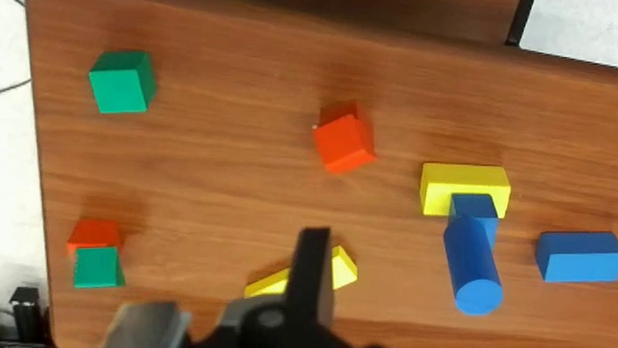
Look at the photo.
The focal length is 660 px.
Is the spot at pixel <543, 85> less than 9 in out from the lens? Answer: No
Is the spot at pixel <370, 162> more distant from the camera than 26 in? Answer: No
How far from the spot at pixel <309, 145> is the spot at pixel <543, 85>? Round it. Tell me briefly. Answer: Just about 7 in.
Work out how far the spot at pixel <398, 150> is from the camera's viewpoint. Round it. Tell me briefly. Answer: I'd say 19 in.
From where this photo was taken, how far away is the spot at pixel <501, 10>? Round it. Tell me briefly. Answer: About 45 in.
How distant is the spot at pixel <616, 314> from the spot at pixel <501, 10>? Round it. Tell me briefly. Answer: My estimate is 28 in.
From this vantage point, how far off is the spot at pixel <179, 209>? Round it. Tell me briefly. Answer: 20 in or so.
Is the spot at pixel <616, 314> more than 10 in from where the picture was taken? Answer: Yes
